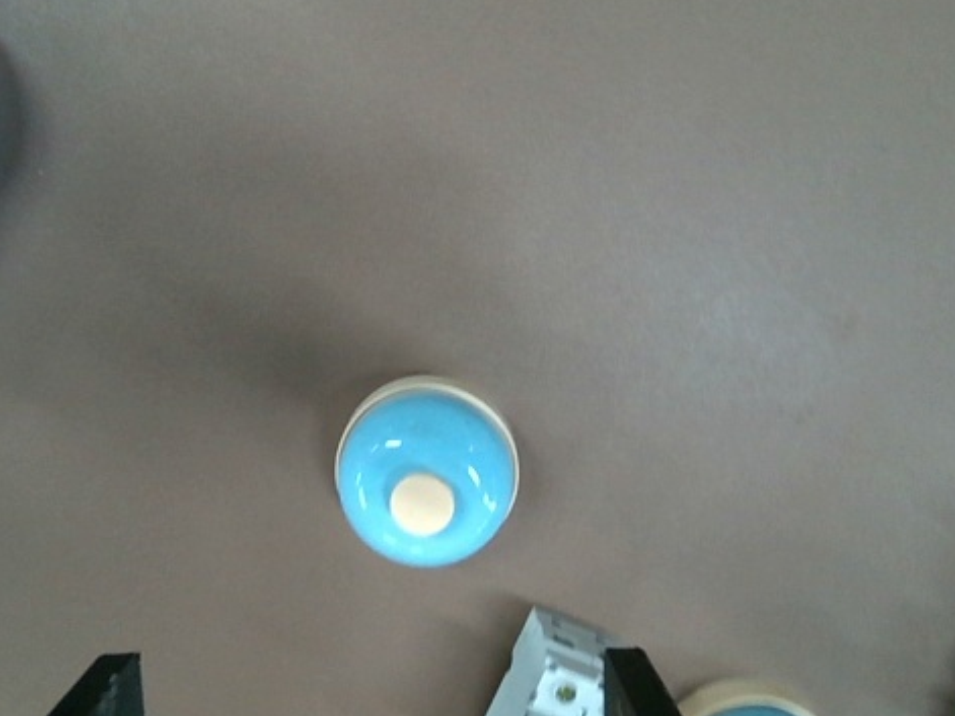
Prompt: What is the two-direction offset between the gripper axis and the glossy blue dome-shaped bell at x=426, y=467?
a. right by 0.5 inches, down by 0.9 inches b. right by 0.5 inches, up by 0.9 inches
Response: b

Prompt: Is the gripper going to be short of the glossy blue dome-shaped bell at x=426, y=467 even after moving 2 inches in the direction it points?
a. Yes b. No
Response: a

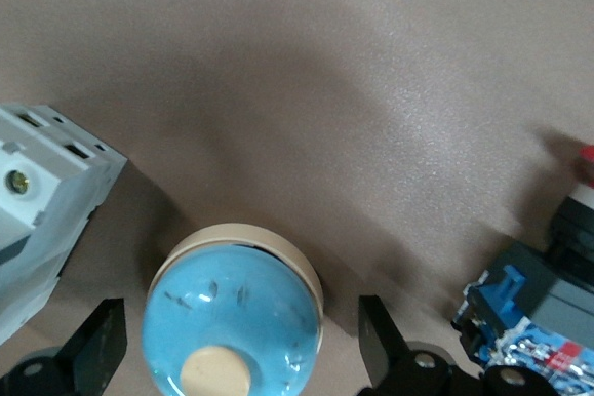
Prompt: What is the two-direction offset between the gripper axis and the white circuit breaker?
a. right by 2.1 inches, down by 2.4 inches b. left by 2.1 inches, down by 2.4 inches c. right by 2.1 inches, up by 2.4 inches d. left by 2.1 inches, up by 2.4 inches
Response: d

